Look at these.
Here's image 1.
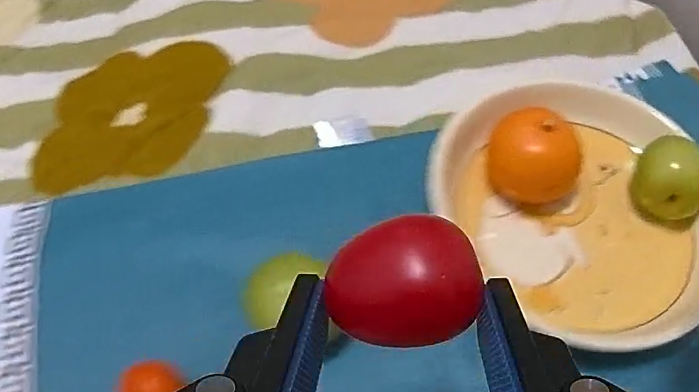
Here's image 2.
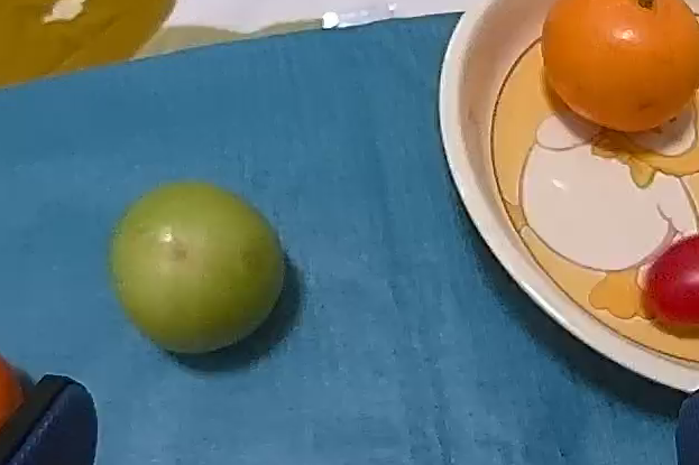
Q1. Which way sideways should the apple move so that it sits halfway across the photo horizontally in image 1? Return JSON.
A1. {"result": "left"}

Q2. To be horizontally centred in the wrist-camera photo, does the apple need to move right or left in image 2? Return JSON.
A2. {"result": "right"}

